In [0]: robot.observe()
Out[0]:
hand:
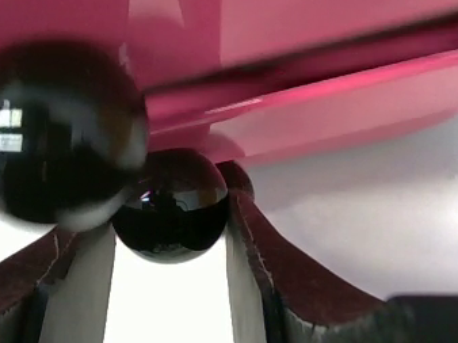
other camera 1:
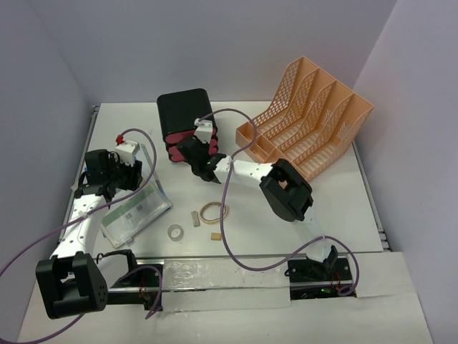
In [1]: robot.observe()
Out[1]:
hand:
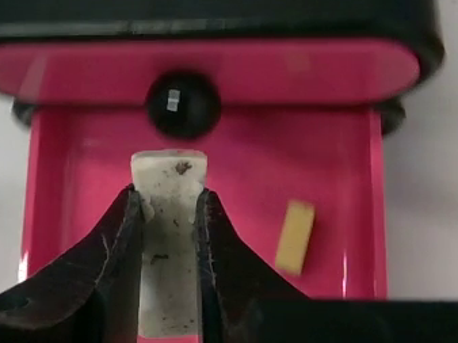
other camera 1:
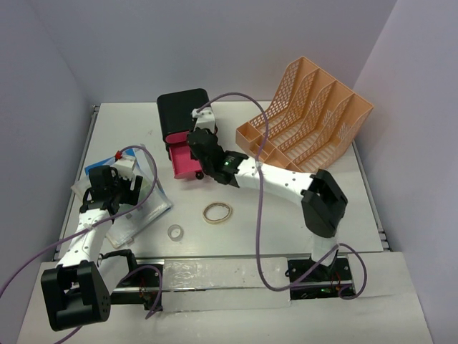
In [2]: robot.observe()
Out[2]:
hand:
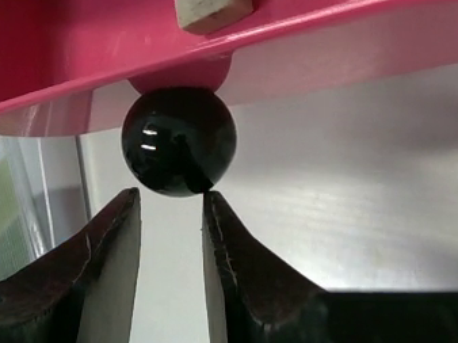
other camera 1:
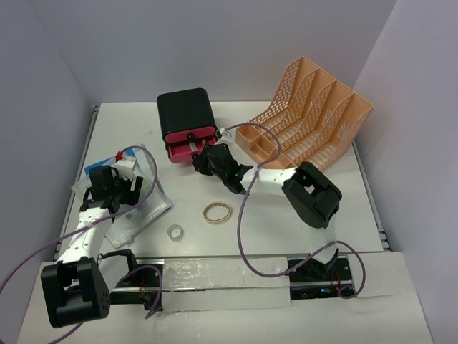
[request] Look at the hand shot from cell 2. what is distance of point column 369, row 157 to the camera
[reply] 20.8 cm.
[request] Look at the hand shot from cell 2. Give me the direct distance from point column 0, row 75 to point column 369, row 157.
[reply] 14.0 cm.
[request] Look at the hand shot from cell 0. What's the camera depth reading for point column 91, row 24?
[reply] 7.4 cm.
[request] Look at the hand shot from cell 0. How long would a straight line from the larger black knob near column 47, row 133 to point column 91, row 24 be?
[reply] 1.7 cm.
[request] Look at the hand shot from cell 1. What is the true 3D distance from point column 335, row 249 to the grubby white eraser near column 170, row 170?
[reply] 14.8 cm.
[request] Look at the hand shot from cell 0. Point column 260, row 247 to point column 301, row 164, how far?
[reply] 12.4 cm.
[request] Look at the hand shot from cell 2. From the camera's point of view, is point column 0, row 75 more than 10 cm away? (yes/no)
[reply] Yes.
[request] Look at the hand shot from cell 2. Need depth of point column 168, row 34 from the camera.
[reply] 17.1 cm.
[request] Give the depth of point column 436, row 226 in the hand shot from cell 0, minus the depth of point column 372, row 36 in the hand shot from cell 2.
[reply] 10.5 cm.
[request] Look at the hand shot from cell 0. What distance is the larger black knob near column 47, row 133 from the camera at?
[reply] 7.1 cm.
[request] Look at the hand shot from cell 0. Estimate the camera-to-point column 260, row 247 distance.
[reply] 10.2 cm.
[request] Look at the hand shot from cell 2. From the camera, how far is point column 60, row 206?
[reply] 29.8 cm.
